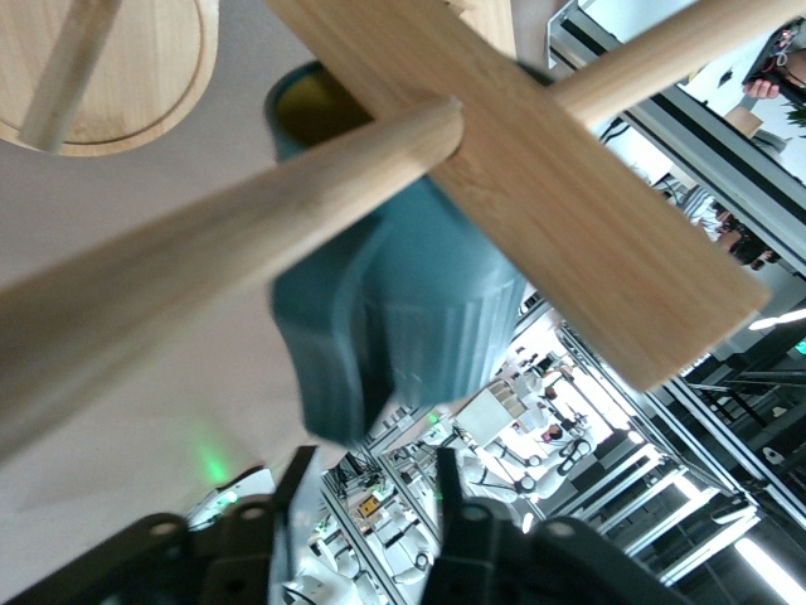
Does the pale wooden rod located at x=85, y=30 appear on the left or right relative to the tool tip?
left
